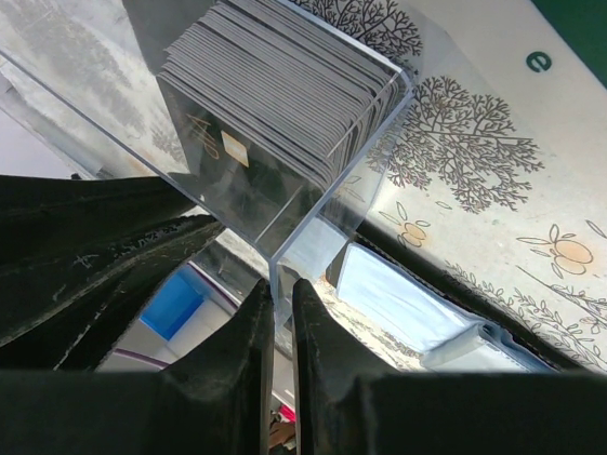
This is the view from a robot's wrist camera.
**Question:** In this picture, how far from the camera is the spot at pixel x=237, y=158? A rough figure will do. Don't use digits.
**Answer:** One hundred twenty-seven millimetres.

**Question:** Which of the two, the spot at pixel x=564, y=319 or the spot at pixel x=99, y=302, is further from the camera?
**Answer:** The spot at pixel x=564, y=319.

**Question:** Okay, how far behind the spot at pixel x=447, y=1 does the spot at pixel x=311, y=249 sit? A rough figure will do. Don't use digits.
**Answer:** Fifty millimetres.

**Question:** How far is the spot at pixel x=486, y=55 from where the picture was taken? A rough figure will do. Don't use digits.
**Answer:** One hundred two millimetres.

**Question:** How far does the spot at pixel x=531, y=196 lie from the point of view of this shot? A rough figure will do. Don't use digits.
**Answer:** One hundred twenty-nine millimetres.

